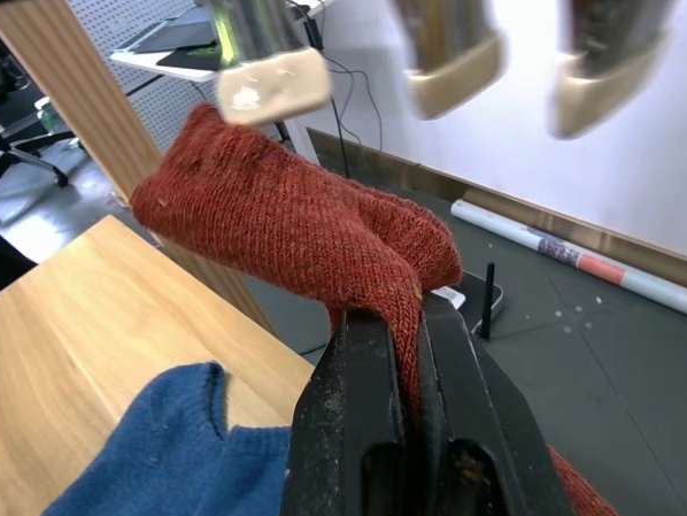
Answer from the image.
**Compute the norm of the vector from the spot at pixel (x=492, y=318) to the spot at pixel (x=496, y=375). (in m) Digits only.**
1.002

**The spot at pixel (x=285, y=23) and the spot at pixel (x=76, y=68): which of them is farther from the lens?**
spot at pixel (x=76, y=68)

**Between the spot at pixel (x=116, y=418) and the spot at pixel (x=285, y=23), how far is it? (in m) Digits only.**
0.278

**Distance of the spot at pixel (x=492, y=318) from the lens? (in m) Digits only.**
1.011

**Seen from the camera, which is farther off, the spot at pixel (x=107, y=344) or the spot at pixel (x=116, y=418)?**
spot at pixel (x=107, y=344)

